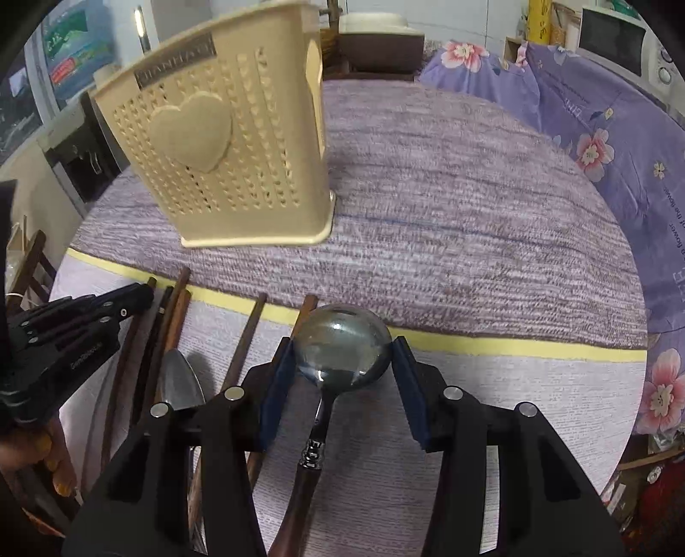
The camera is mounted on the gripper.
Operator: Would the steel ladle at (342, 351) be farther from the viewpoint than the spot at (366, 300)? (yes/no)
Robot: No
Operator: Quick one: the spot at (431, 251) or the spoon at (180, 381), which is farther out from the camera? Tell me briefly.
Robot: It's the spot at (431, 251).
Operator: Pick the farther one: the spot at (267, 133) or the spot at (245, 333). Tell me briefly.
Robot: The spot at (245, 333) sits farther back.
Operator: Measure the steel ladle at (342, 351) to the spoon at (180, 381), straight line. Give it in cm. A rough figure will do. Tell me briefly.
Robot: Somewhere around 9 centimeters.
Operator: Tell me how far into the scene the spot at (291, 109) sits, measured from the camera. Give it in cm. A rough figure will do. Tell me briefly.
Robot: Depth: 10 centimeters.
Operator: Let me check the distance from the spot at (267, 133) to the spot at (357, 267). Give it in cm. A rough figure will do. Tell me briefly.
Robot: Somewhere around 10 centimeters.
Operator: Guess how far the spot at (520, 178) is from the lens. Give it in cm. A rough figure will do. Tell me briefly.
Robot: The camera is 22 centimeters from the spot at (520, 178).
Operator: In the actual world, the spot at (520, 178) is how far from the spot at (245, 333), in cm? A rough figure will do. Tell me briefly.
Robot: They're about 29 centimeters apart.
